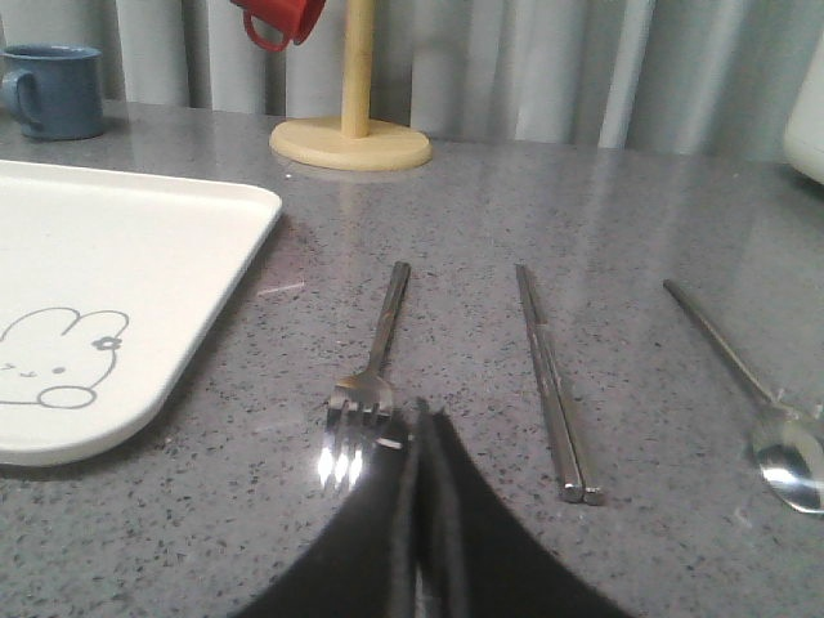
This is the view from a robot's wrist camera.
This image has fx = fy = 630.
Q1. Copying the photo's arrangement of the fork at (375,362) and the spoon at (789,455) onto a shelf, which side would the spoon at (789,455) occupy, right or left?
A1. right

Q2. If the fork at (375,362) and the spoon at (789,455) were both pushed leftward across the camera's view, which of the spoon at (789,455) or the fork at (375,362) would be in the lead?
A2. the fork

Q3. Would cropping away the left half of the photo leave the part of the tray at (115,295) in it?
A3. no

